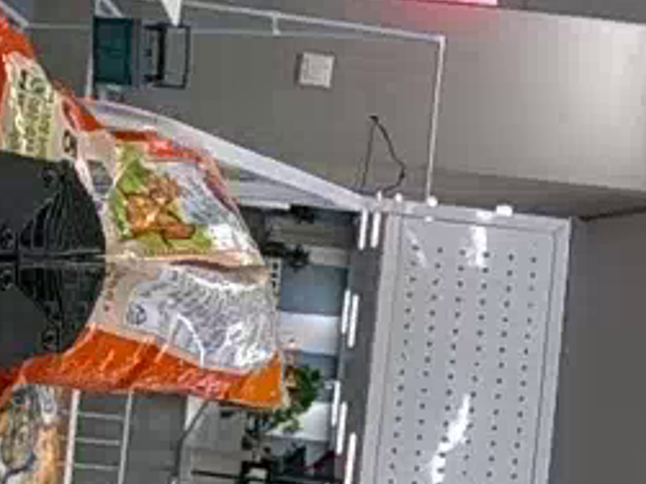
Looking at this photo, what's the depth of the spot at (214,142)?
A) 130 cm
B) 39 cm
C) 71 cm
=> B)
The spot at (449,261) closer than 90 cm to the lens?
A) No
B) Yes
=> B)
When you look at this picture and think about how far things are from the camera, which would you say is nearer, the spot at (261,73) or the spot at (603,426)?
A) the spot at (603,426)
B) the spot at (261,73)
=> B)
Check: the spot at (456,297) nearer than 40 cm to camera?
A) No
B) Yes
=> A)
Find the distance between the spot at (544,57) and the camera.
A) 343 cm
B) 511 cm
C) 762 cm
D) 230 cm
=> D)
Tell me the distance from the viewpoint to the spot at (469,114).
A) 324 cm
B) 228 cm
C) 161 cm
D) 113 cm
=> B)
